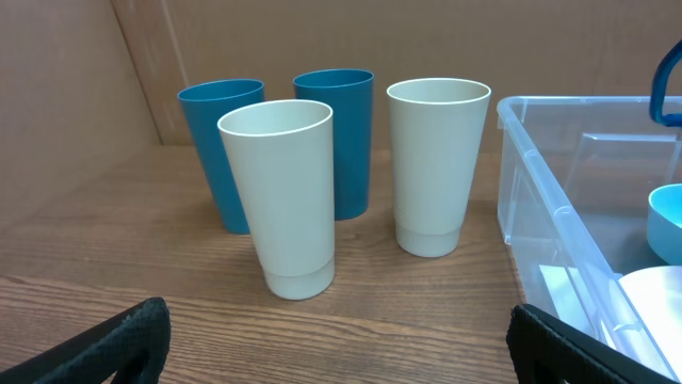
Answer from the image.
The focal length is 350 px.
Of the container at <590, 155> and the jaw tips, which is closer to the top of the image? the container at <590, 155>
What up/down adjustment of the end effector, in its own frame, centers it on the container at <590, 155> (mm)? 57 mm down
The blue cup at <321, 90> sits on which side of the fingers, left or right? left
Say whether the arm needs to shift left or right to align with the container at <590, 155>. right
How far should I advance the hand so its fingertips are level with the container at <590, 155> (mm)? about 291 mm
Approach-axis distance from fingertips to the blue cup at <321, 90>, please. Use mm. about 287 mm
